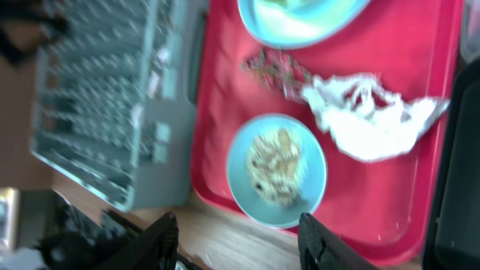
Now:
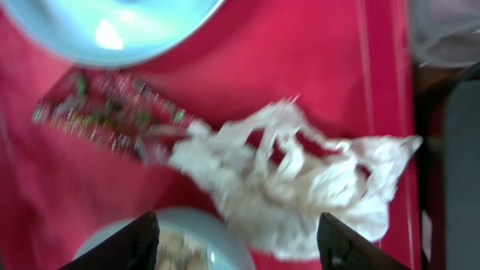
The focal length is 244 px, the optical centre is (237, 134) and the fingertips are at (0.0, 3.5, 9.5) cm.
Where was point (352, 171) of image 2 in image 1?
[399, 113]
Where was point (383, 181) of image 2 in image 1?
[418, 121]
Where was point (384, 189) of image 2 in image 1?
[418, 126]
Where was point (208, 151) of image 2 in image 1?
[320, 92]
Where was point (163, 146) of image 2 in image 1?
[296, 90]
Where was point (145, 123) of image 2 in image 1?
[289, 78]
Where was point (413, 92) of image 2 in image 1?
[454, 78]
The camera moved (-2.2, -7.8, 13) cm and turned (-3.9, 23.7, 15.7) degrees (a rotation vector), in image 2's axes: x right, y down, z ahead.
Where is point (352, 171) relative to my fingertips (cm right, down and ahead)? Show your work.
In image 1: (399, 113)
Lens distortion: small
Corrected for the turn = (399, 113) rotated by (3.9, -23.7, -15.7) degrees = (270, 76)
Shift in y = 76 − 171 = -95 px
Pixels from centre = 76 − 134 = -58 px
Depth = (focal length × move down − pixels from centre × move ahead) / shift = (244 × (-7.8) − (-58) × 13) / (-95) = (-1903.2 − (-754)) / (-95) = -1149.2 / (-95) = 12.1 cm
Right of the camera = (x − centre x) × depth / focal length = (352 − 237) × 12.1 / 244 = 5.7 cm
Down from the camera = (y − centre y) × depth / focal length = (171 − 134) × 12.1 / 244 = 1.8 cm
Offset = (right, down, depth) − fingertips = (5.7, 1.8, 12.1) − (0.0, 3.5, 9.5) = (5.7, -1.7, 2.6) cm
Between the fingers? no
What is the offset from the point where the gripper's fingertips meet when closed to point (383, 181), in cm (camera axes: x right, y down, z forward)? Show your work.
In image 1: (418, 121)
Lens distortion: small
Corrected for the turn = (418, 121) rotated by (3.9, -23.7, -15.7) degrees = (285, 80)
Shift in y = 80 − 181 = -101 px
Pixels from centre = 80 − 134 = -54 px
Depth = (focal length × move down − pixels from centre × move ahead) / shift = (244 × (-7.8) − (-54) × 13) / (-101) = (-1903.2 − (-702)) / (-101) = -1201.2 / (-101) = 11.9 cm
Right of the camera = (x − centre x) × depth / focal length = (383 − 237) × 11.9 / 244 = 7.1 cm
Down from the camera = (y − centre y) × depth / focal length = (181 − 134) × 11.9 / 244 = 2.3 cm
Offset = (right, down, depth) − fingertips = (7.1, 2.3, 11.9) − (0.0, 3.5, 9.5) = (7.1, -1.2, 2.4) cm
Between the fingers? no
